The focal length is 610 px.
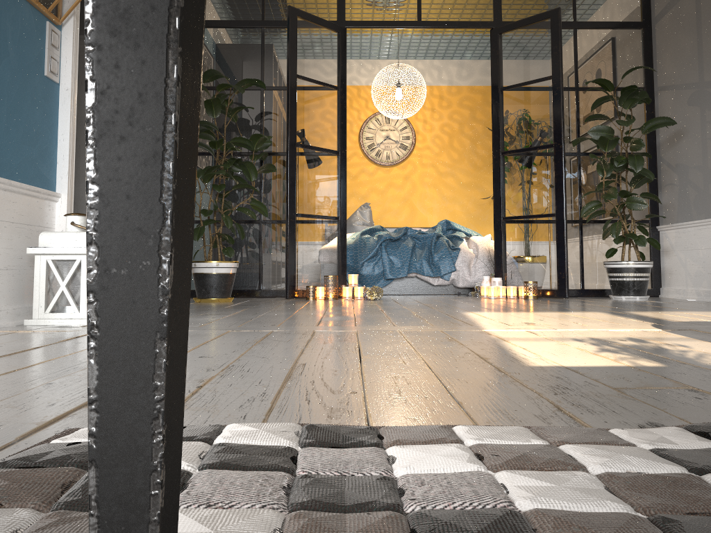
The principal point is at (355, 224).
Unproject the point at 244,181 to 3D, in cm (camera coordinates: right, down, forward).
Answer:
(-84, -32, 462)

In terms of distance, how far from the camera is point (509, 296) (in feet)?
15.9

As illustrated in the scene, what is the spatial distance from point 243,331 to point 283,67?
347 centimetres

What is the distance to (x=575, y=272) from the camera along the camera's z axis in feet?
17.0

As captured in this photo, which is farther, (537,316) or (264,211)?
(264,211)

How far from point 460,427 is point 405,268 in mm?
4718

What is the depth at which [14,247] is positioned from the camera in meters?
2.58

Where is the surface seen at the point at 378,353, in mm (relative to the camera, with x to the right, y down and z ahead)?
(63, 350, 1667)

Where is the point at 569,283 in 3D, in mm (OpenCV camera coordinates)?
(1803, 497, 5172)

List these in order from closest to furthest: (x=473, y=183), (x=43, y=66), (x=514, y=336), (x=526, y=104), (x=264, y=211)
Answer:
(x=514, y=336)
(x=43, y=66)
(x=264, y=211)
(x=526, y=104)
(x=473, y=183)

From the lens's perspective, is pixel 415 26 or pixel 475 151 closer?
pixel 415 26

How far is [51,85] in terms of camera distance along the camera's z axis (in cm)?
291

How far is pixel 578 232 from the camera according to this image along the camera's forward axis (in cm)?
521

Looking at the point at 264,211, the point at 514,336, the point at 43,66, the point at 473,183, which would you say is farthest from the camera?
the point at 473,183

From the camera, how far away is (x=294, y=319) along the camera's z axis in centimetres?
284

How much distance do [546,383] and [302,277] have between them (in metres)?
3.67

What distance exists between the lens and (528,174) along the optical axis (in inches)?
198

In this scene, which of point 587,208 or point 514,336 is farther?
point 587,208

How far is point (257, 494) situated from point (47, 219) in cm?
269

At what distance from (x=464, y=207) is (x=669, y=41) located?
131 inches

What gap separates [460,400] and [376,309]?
2489 mm

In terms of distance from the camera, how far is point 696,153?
4659mm

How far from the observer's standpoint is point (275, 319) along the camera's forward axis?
9.38 feet
